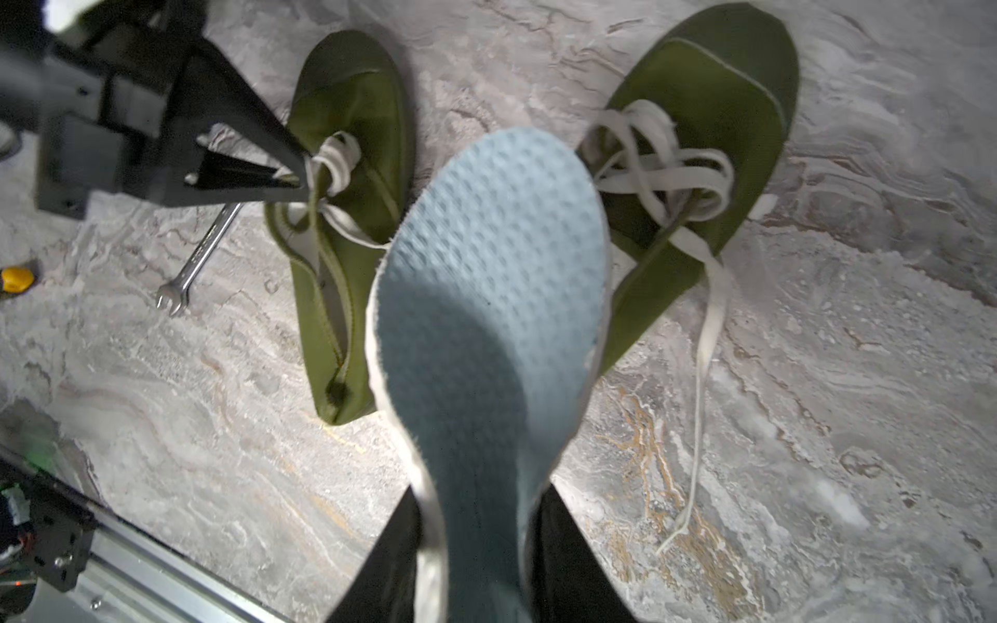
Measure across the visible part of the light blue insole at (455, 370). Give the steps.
Real size ≈ 5.6 cm
Edges: (366, 347), (586, 404)
Size in pixels = √((586 − 366)² + (404 − 347)²) = 227 px
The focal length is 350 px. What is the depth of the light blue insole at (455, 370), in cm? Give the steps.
Distance from the camera = focal length × real size ÷ size in pixels = 350 × 5.6 ÷ 227 = 8.6 cm
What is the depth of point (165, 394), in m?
0.325
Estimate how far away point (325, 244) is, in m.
0.231
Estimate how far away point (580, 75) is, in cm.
25.2
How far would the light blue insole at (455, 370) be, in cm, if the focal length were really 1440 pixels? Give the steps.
Distance from the camera = focal length × real size ÷ size in pixels = 1440 × 5.6 ÷ 227 = 35.5 cm
